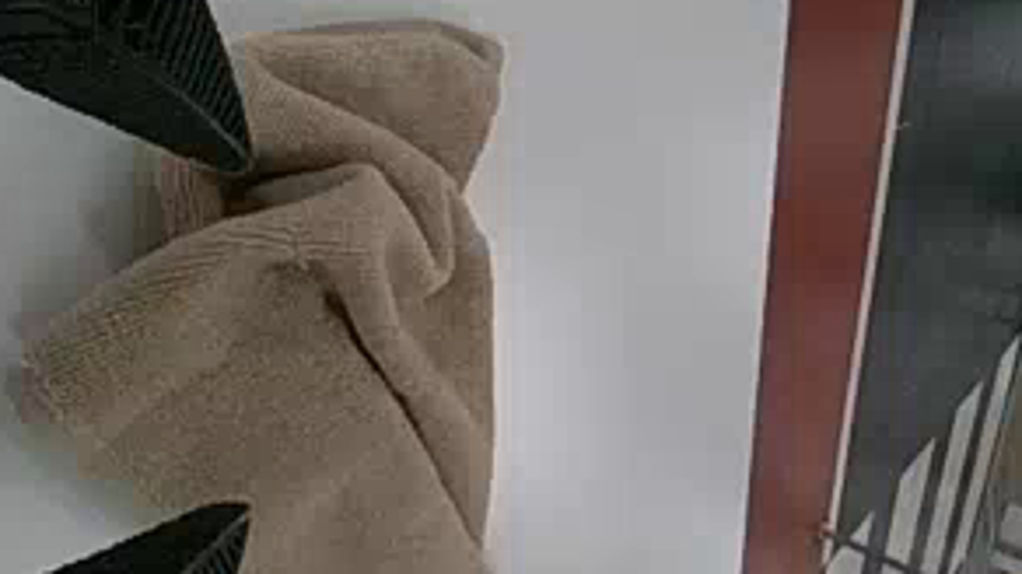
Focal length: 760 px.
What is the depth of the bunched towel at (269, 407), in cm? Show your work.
True span: about 16.8 cm
Endpoints: (67, 427), (492, 387)
Span in pixels = sqrt((492 - 67)^2 + (427 - 387)^2) = 427 px
Distance = focal length * true span / span in pixels = 760 * 16.8 / 427 = 29.9 cm
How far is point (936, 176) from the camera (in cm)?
336.0
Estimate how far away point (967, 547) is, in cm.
621.2
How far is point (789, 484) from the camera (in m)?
3.04
